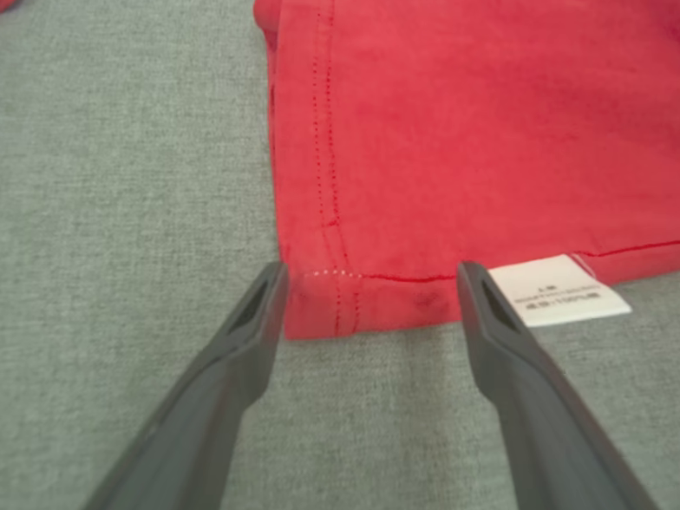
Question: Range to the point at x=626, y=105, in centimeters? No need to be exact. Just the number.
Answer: 13

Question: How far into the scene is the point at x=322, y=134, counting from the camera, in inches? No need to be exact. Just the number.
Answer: 5

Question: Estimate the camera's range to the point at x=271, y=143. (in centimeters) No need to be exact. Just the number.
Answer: 13

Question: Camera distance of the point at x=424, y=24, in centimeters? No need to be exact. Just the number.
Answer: 14

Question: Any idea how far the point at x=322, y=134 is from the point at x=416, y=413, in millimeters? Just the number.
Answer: 82

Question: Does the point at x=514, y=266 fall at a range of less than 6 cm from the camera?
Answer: Nope.

